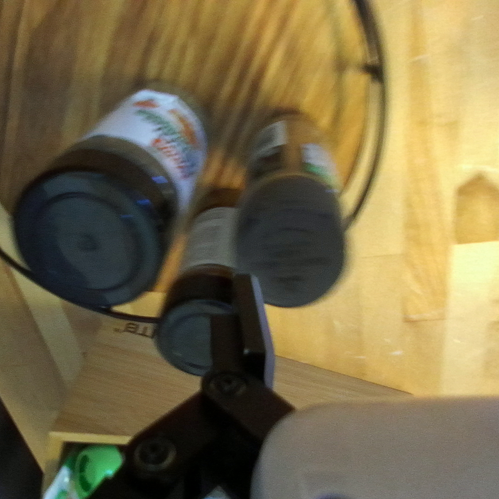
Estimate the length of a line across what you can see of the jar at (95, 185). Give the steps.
Physical size: about 4.5 cm
Edge pixels: (50, 165), (175, 220)
Size in the image = sqrt((175 - 50)^2 + (220 - 165)^2) = 137 px
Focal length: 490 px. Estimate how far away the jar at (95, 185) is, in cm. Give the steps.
Distance = focal length * physical size / size in the image = 490 * 4.5 / 137 = 16.1 cm
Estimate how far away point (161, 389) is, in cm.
32.7
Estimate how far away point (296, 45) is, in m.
0.239
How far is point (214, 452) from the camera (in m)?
0.100
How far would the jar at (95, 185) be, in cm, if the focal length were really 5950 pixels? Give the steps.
Distance = focal length * physical size / size in the image = 5950 * 4.5 / 137 = 195.4 cm
